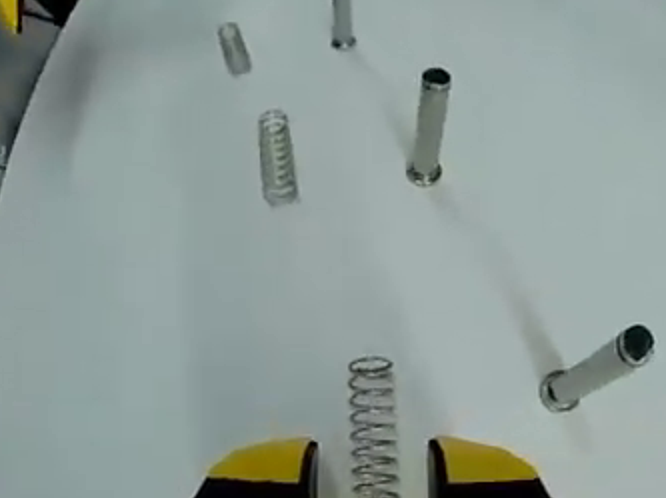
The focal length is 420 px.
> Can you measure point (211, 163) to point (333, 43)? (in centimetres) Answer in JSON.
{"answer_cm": 12}
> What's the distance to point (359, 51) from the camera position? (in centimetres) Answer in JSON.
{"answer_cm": 26}
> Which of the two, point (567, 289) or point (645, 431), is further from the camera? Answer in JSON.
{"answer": "point (567, 289)"}
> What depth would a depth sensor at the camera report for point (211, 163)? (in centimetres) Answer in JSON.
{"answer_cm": 21}
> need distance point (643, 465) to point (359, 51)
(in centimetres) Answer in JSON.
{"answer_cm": 28}
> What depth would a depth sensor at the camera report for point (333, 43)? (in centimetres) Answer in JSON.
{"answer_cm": 26}
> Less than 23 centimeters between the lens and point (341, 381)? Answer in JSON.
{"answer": true}
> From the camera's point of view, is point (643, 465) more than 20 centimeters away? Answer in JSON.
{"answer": false}
